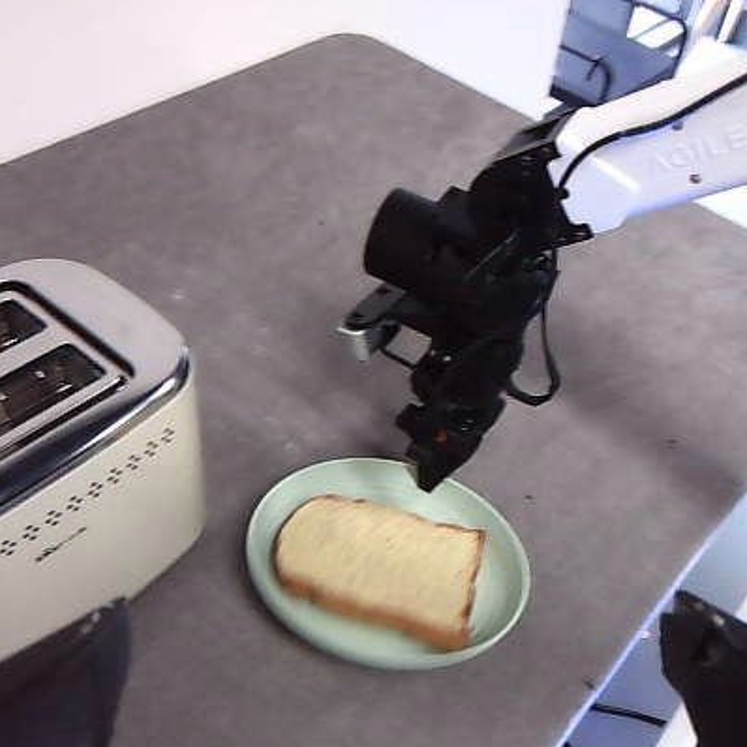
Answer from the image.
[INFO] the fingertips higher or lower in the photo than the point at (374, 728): higher
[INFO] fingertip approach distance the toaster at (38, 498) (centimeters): 28.7
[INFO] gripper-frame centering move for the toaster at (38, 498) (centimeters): left 18.5, then down 10.4
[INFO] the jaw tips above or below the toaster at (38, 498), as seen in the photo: below
